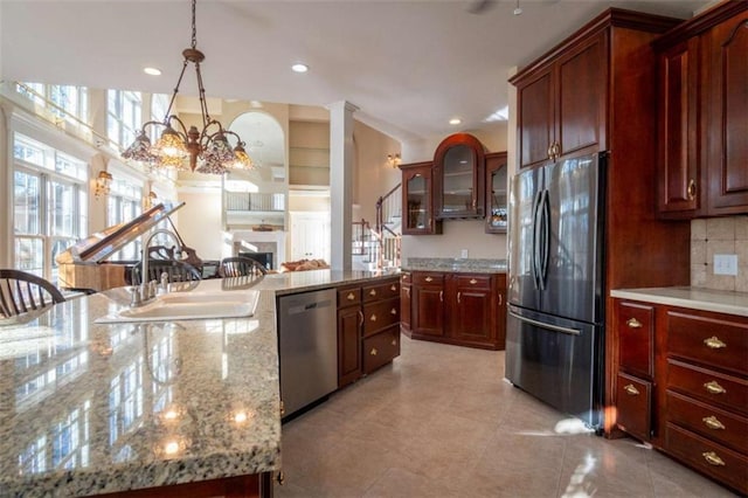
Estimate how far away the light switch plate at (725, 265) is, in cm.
227.0
